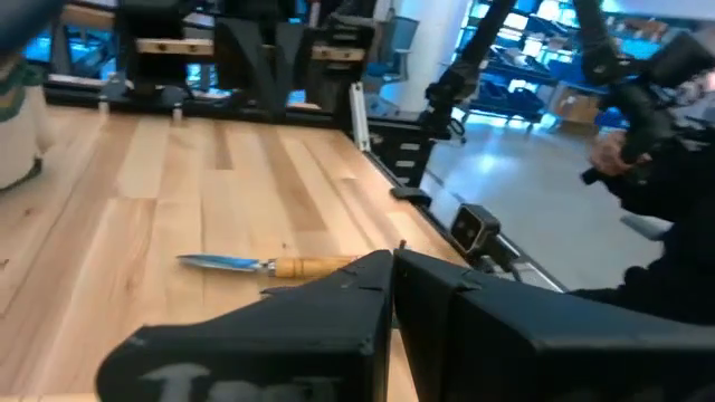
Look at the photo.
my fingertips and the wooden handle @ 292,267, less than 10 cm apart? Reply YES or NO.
NO

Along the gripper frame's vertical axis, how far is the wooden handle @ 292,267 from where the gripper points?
10.7 cm down

